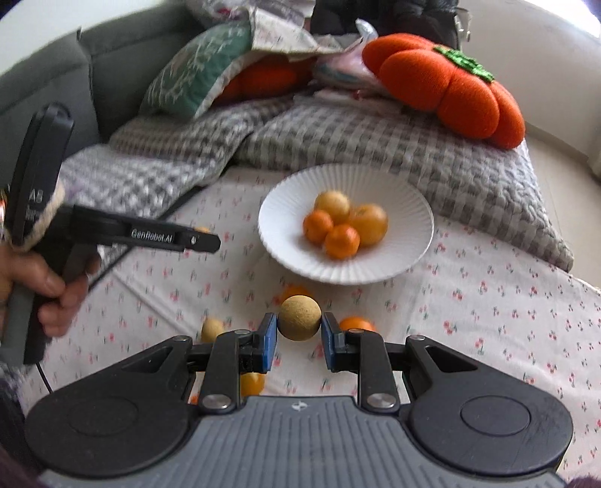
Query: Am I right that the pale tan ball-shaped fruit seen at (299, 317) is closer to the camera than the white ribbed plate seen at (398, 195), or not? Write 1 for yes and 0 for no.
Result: 1
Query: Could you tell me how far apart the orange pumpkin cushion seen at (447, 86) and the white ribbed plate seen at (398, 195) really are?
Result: The real-world distance between the orange pumpkin cushion seen at (447, 86) and the white ribbed plate seen at (398, 195) is approximately 227 mm.
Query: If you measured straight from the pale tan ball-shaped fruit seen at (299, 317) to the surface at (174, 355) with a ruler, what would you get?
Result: In the real scene, the pale tan ball-shaped fruit seen at (299, 317) and the surface at (174, 355) are separated by 70 mm, point to point.
